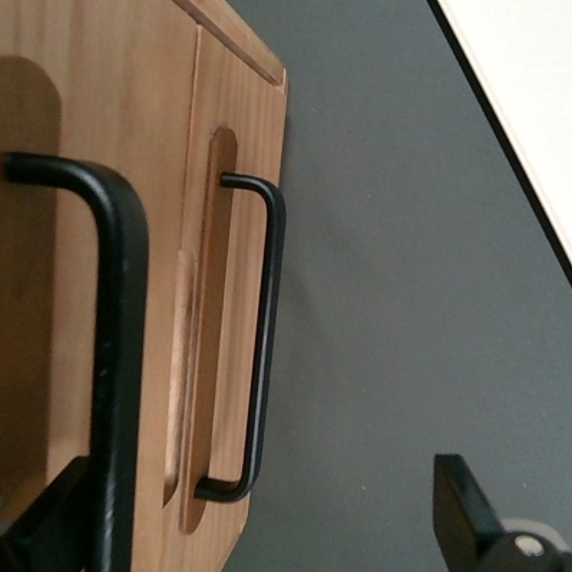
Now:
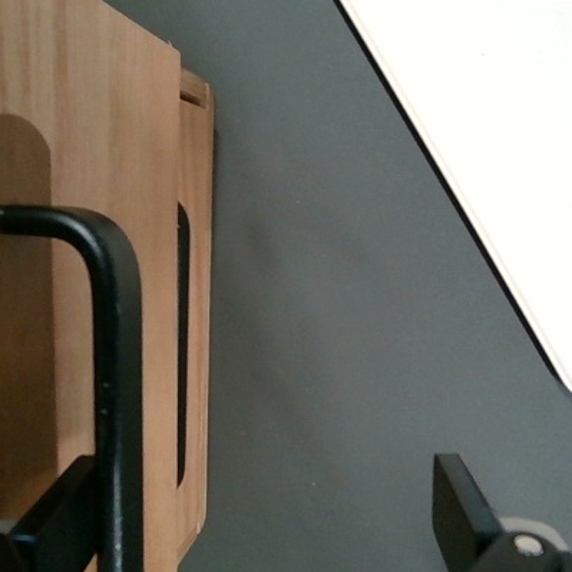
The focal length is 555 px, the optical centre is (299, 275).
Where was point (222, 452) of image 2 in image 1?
[269, 450]
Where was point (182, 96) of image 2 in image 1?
[265, 77]
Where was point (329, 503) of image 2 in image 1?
[377, 509]
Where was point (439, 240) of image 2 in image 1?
[515, 243]
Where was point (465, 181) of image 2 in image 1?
[547, 184]
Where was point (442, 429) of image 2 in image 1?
[503, 438]
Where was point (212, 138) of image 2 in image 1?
[284, 124]
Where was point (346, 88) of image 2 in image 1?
[429, 81]
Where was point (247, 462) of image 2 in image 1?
[294, 462]
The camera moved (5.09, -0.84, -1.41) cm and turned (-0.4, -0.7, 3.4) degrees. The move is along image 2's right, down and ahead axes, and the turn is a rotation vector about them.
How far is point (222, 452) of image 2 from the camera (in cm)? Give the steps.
Same point in image 1: (269, 450)
Lens distortion: small
With the camera's turn undone = (269, 450) rotated by (0.4, 0.7, -3.4) degrees = (286, 447)
Parallax in x = 286 − 222 = 64 px
Pixels from centre = 286 − 299 = -13 px
Depth = (focal length × move right − pixels from centre × move ahead) / parallax = (555 × 5.09 − (-13) × (-1.41)) / 64 = (2824.95 − 18.33) / 64 = 2806.62 / 64 = 43.9 cm
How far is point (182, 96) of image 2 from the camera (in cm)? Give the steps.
Same point in image 1: (265, 77)
Lens distortion: small
With the camera's turn undone = (265, 77) rotated by (0.4, 0.7, -3.4) degrees = (260, 75)
Parallax in x = 260 − 182 = 78 px
Pixels from centre = 260 − 299 = -39 px
Depth = (focal length × move right − pixels from centre × move ahead) / parallax = (555 × 5.09 − (-39) × (-1.41)) / 78 = (2824.95 − 54.99) / 78 = 2769.96 / 78 = 35.5 cm
